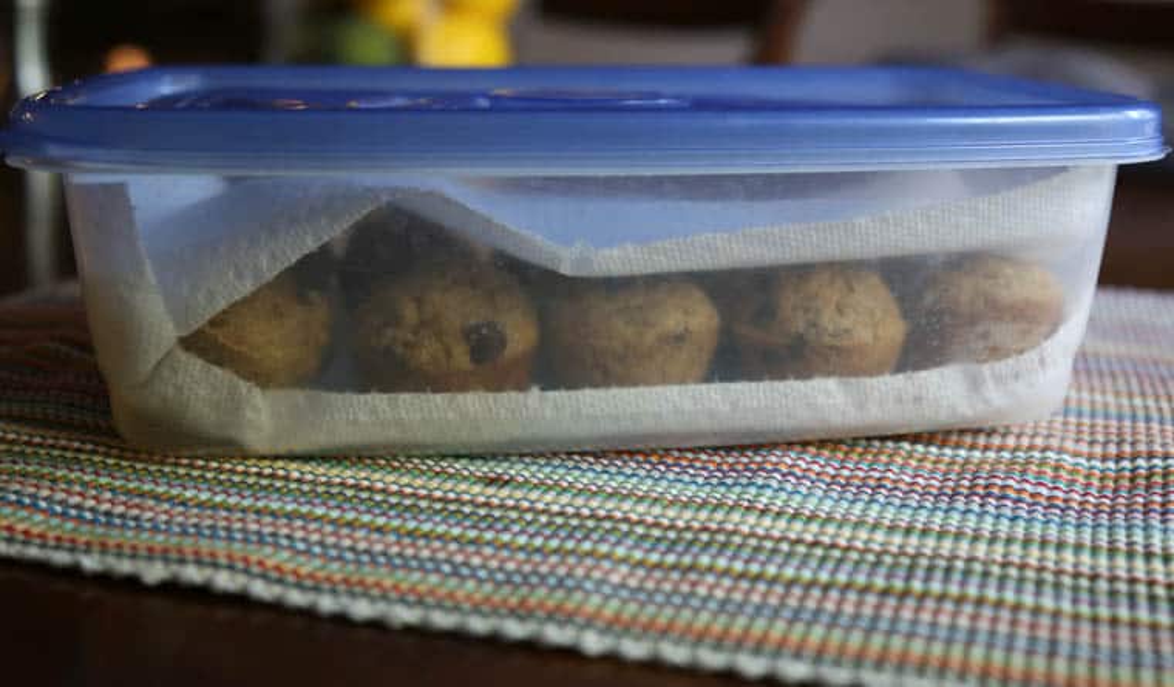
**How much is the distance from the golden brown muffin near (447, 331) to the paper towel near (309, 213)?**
About 4.7 cm apart.

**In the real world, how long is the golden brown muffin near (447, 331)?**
About 4.7 cm.

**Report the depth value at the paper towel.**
About 44.5 cm.

